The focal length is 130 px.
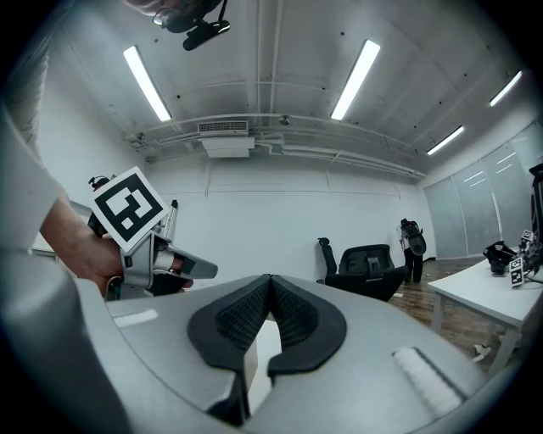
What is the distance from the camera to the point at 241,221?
19.190 feet

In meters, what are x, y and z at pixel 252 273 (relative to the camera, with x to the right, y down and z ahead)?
(-0.694, 2.591, 5.295)

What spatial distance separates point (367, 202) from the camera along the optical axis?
21.050ft

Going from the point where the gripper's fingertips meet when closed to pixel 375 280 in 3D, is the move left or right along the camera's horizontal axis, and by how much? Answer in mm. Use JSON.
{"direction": "right", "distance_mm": 1433}

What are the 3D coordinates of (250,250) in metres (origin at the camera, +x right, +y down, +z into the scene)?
(-0.780, 1.612, 5.537)

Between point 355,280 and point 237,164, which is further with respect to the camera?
point 237,164

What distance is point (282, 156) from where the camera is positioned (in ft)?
22.628

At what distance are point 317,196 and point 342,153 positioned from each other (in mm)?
2488

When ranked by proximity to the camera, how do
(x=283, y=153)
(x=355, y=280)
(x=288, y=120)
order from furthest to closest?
(x=283, y=153), (x=288, y=120), (x=355, y=280)

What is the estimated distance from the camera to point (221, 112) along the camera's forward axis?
4.991 m

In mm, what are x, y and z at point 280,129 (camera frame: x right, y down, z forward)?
(587, -4124, 5568)

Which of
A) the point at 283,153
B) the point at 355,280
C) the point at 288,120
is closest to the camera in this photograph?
the point at 355,280

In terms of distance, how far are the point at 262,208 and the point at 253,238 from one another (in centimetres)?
145.4

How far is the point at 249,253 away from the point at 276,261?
1.242 meters

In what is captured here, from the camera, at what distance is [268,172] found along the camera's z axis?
21.601 ft

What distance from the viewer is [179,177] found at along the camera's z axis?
6326 mm

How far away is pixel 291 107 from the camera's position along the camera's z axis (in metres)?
5.157

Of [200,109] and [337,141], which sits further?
[337,141]

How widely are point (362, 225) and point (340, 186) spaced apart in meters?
2.424

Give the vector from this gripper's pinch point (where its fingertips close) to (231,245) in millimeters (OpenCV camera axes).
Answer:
(-1659, 1353, 5453)

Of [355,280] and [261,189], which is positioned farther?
[261,189]

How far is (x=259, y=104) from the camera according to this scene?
14.074ft

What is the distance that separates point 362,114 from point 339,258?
25.853ft

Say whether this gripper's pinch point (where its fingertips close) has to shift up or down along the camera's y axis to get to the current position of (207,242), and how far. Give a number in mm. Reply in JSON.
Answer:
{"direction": "down", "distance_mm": 1237}

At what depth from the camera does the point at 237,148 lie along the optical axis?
5.637 metres

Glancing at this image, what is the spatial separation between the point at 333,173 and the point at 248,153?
15.901 ft

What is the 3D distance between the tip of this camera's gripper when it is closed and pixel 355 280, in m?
1.875
